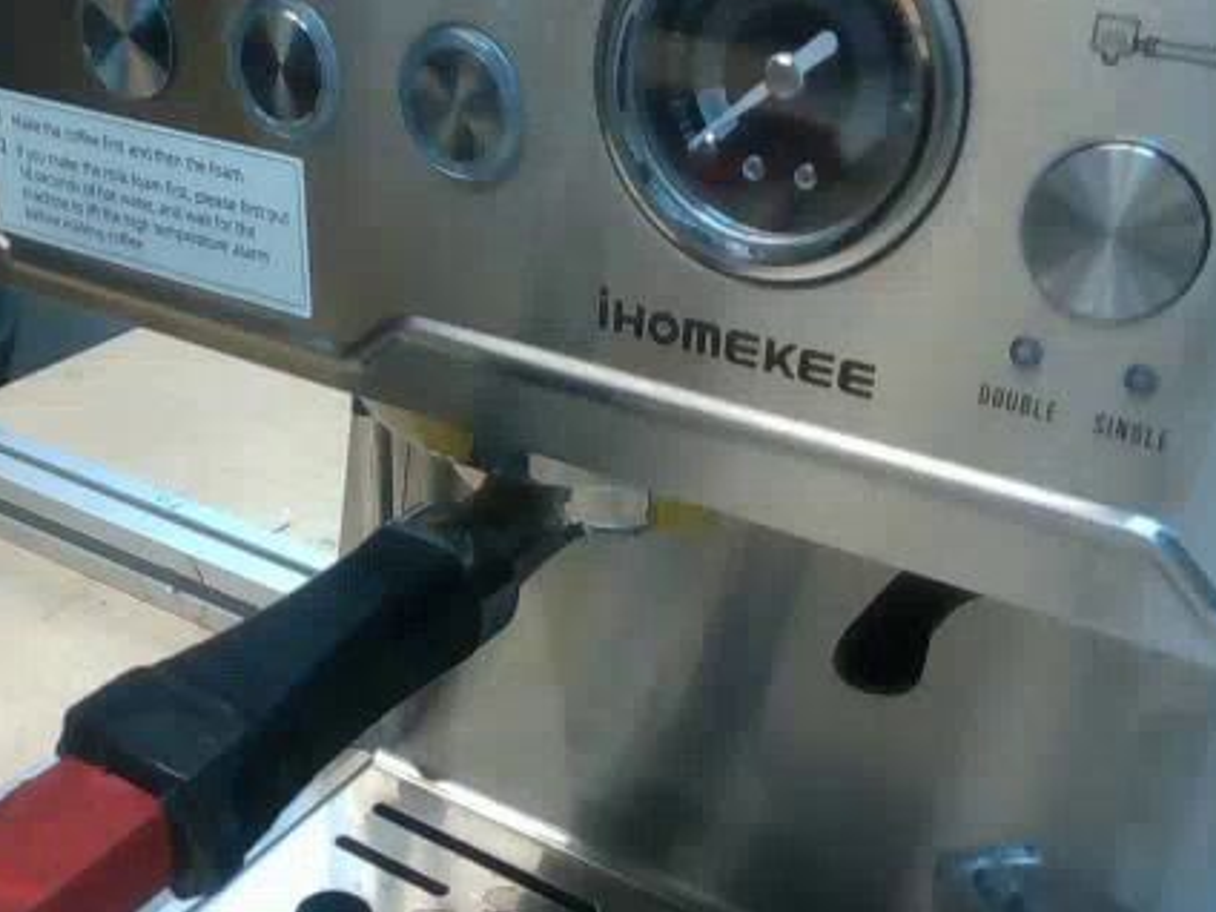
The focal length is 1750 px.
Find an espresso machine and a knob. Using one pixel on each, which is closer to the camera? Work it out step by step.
Espresso machine: pixel (511, 222), depth ≈ 23.9 cm
Knob: pixel (1114, 228), depth ≈ 19.3 cm
Comparison: 19.3 < 23.9
Closer to the camera: knob
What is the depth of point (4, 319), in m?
1.435
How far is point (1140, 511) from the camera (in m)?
0.205
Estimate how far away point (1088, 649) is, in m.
0.338
